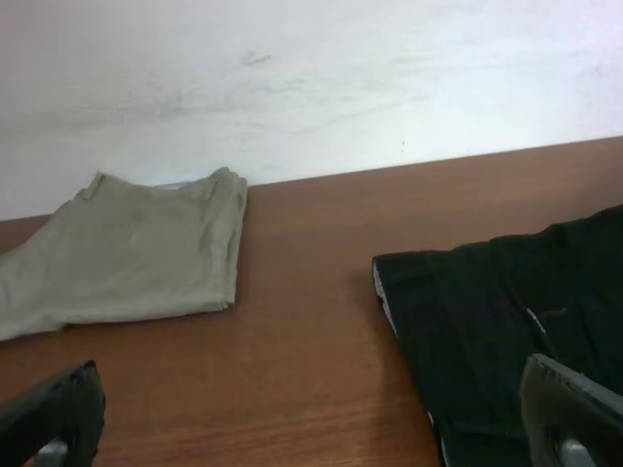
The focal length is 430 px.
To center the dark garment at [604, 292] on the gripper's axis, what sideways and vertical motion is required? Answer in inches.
9.2 inches right, then 5.0 inches down.
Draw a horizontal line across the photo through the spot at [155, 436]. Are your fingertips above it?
Yes.
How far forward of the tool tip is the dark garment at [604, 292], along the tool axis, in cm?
Roughly 21.6 centimeters.
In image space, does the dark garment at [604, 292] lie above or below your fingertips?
Above.
